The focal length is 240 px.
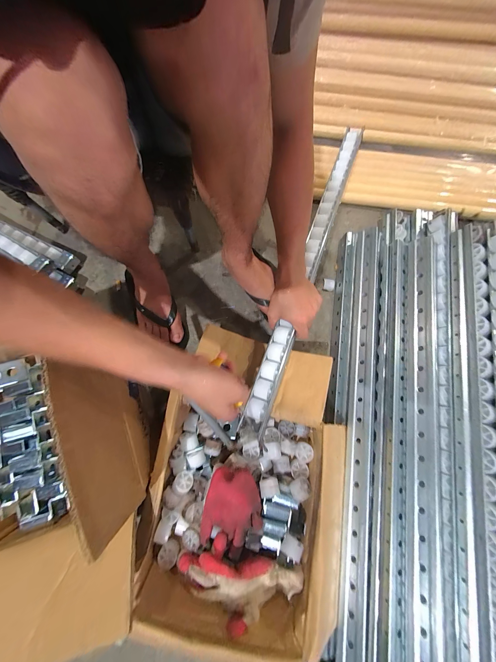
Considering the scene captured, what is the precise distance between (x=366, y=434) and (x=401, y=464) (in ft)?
0.212

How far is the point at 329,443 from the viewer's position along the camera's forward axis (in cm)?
39.3

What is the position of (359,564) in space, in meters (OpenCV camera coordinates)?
(0.180, 0.377, 0.388)

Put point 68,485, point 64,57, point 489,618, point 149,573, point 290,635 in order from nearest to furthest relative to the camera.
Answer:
point 64,57 < point 68,485 < point 489,618 < point 290,635 < point 149,573

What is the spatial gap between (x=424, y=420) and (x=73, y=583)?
56.6 centimetres

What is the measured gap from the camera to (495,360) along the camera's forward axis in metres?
0.380

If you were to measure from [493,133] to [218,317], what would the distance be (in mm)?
883

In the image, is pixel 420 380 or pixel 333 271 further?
pixel 333 271

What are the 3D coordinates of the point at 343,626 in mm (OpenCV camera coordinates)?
(151, 466, 378)

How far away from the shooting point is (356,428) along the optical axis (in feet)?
1.449

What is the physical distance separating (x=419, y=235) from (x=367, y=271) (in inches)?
6.23

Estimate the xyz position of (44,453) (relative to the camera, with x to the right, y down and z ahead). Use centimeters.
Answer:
(-35.0, 21.1, 41.3)

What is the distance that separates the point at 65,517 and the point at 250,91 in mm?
638

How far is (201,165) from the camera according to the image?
0.943 ft

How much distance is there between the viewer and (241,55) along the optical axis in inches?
7.05

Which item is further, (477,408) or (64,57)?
(477,408)

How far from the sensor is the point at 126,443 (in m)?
0.374

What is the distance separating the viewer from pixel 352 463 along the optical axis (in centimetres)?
43.0

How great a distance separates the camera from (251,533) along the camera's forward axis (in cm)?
41.4

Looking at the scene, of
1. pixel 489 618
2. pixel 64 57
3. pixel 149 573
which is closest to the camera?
pixel 64 57

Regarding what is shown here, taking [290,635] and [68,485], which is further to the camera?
[290,635]

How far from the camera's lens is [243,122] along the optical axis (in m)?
0.213

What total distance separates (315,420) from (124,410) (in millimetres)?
321
